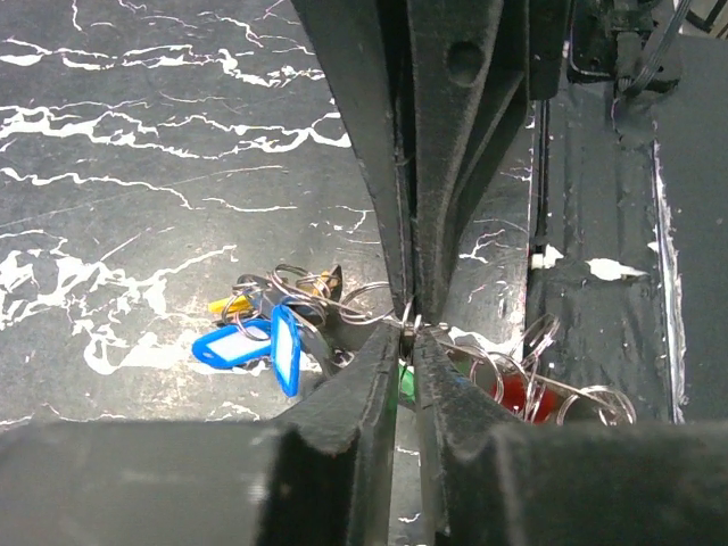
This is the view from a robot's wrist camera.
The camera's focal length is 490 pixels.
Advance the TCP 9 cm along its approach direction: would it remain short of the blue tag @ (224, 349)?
No
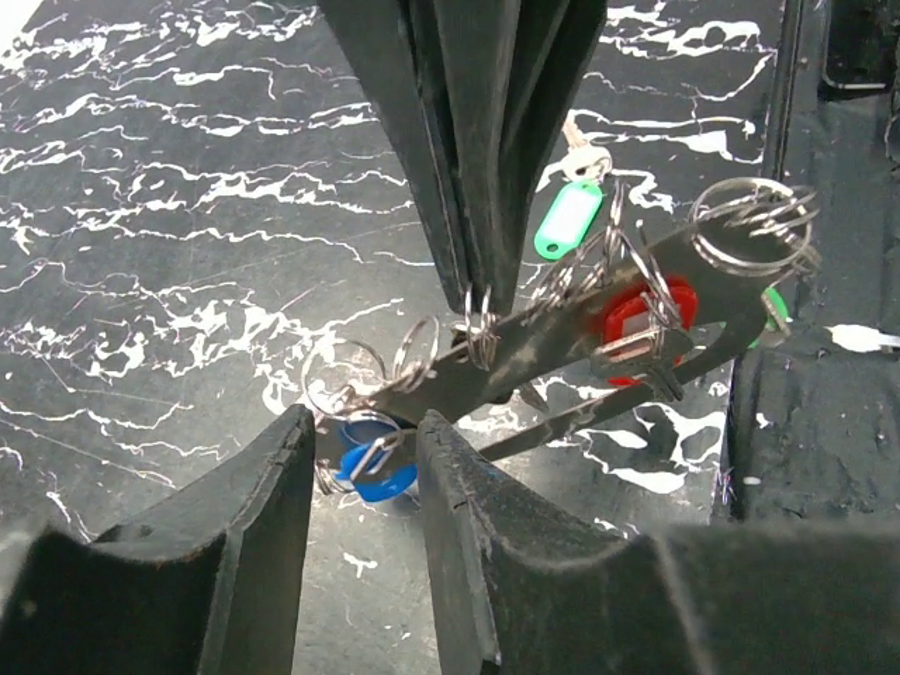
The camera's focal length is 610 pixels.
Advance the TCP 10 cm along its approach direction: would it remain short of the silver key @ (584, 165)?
Yes
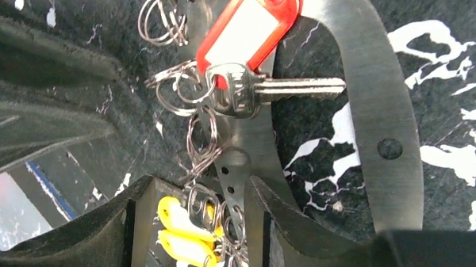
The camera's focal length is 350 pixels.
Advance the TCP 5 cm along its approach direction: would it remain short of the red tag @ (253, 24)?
No
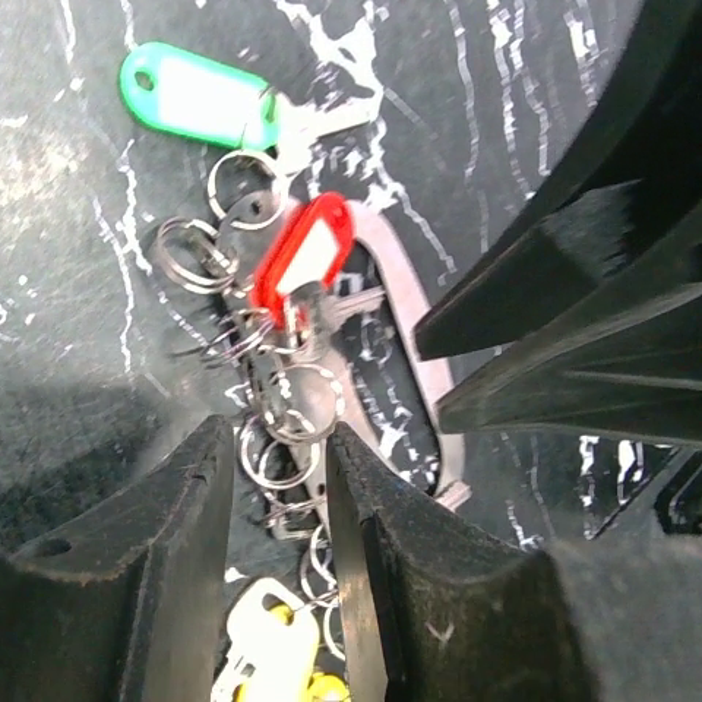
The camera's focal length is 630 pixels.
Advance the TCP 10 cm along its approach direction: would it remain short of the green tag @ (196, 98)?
No
